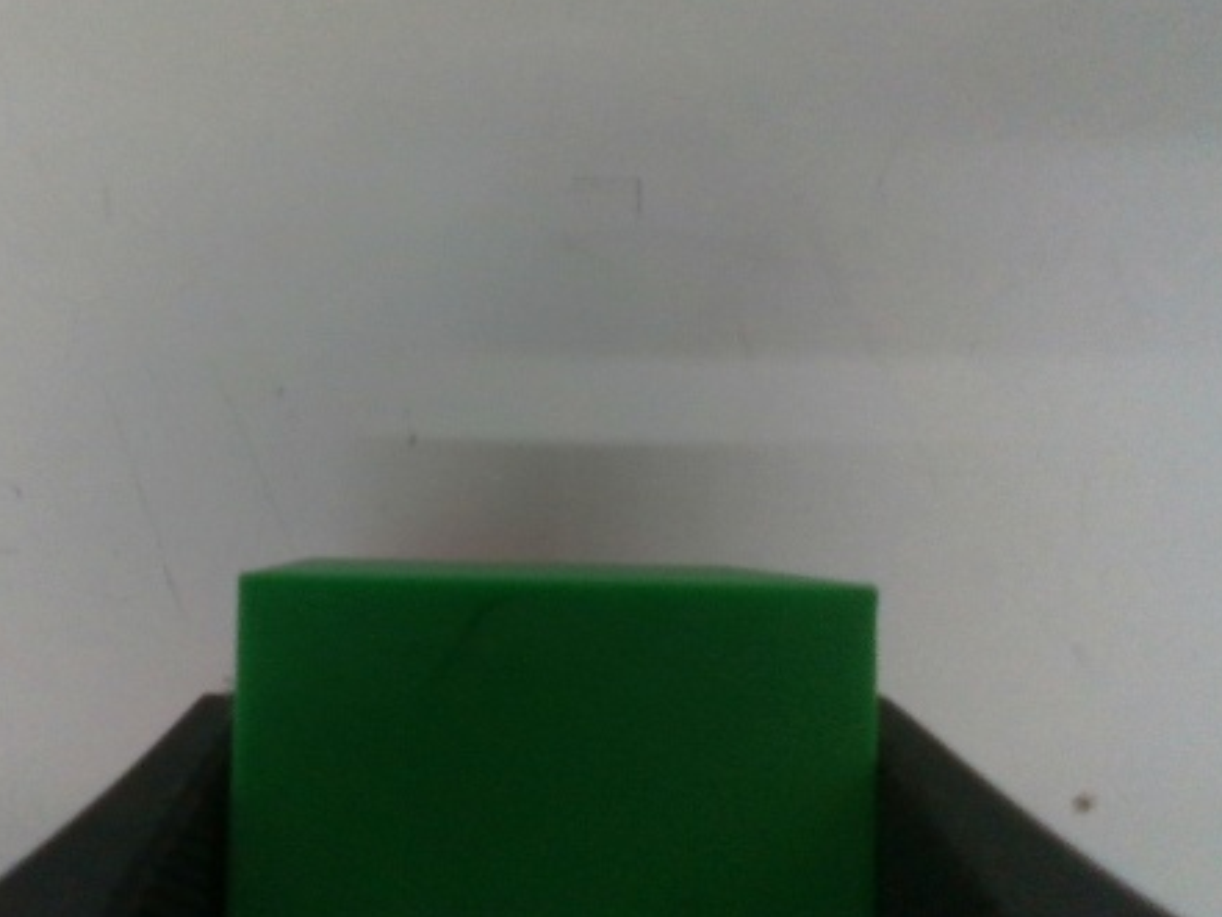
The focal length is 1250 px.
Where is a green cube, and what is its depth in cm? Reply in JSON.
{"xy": [555, 746], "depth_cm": 9.7}
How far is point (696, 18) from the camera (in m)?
0.27
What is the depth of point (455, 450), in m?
0.25
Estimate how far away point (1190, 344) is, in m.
0.25
